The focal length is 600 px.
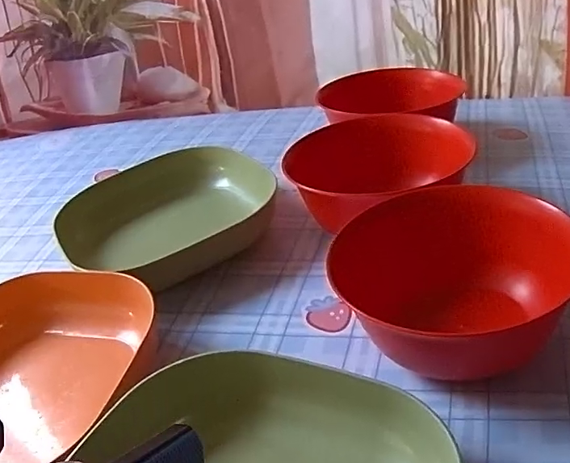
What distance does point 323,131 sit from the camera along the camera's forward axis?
0.413m

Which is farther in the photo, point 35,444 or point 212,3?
point 212,3

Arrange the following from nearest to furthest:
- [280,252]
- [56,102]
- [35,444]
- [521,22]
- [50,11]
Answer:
1. [35,444]
2. [280,252]
3. [521,22]
4. [50,11]
5. [56,102]

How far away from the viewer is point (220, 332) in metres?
0.328

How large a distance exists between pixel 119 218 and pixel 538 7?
18.48 inches

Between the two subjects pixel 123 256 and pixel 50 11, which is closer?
pixel 123 256

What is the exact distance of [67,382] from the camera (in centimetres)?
30.7

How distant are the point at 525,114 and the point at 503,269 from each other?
0.895 ft

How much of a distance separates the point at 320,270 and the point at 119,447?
0.168 meters

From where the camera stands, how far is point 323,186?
1.316 ft

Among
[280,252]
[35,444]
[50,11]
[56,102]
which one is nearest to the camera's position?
[35,444]

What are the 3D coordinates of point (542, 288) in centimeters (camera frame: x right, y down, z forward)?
(12.5, 2.7, 27.6)

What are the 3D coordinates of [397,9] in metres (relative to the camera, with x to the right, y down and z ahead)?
(0.118, -0.253, 0.642)

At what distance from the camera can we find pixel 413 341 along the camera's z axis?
22.9 centimetres

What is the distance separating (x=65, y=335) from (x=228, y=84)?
0.498 metres

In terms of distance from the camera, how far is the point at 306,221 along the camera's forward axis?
413 millimetres

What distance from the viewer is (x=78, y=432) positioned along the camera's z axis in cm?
27.4

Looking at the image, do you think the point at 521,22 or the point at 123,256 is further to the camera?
the point at 521,22

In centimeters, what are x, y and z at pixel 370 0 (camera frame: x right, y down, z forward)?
(8.9, -26.4, 64.9)

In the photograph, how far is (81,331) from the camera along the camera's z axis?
0.340 m

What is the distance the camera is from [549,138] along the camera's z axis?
0.467 metres

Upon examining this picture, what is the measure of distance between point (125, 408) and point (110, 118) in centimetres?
65.9

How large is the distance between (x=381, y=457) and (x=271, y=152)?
0.344 meters
